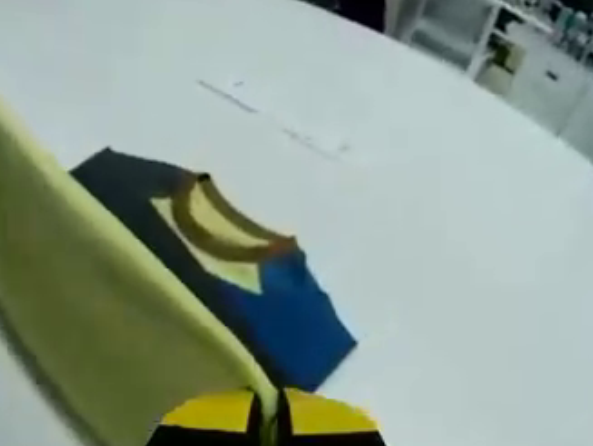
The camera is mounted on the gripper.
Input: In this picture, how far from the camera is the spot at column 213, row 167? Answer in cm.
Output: about 42.5 cm
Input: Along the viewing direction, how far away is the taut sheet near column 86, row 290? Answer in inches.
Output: about 6.1 in
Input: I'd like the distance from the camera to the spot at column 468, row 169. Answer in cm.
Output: about 55.3 cm
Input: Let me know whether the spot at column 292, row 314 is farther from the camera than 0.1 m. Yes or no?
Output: yes
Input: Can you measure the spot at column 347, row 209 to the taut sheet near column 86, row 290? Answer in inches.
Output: about 12.4 in
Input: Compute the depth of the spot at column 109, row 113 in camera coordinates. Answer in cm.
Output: about 45.4 cm
